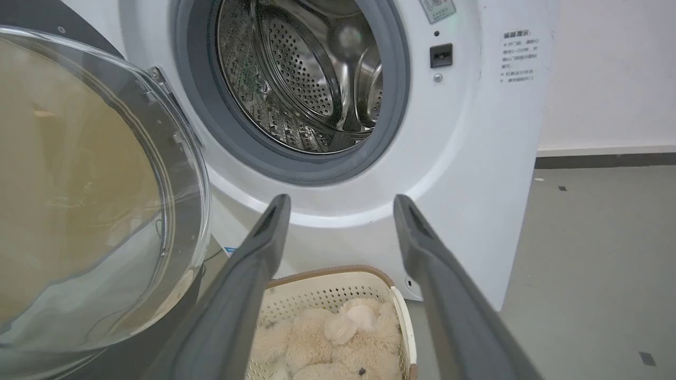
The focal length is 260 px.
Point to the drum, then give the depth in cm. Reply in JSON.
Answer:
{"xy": [306, 79], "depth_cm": 72.1}

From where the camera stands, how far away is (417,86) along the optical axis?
294 millimetres

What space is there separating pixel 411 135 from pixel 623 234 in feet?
2.045

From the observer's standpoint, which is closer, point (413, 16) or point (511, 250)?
point (413, 16)

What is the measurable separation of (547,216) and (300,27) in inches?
31.32

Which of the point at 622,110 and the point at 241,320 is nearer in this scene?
the point at 241,320

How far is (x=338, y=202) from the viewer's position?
0.438 m

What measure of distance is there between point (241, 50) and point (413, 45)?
0.516 m

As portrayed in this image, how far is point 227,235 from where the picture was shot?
578 millimetres

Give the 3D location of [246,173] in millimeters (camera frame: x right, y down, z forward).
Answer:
(-163, -24, 473)

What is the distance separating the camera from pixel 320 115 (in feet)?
2.503

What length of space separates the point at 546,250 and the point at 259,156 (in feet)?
2.155

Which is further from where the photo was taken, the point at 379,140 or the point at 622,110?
the point at 622,110

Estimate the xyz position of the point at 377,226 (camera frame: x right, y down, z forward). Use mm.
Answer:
(67, 64, 419)

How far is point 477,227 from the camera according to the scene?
0.365 m

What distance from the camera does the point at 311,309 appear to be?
48.3 centimetres

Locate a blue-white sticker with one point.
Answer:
(229,250)

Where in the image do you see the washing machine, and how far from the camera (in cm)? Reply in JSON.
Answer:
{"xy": [475, 159], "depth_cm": 30.5}

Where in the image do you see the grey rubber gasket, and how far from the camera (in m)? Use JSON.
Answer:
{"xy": [391, 116], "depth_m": 0.320}

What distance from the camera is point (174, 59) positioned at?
1.226 ft

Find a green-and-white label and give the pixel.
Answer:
(438, 8)

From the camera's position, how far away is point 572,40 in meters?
0.581
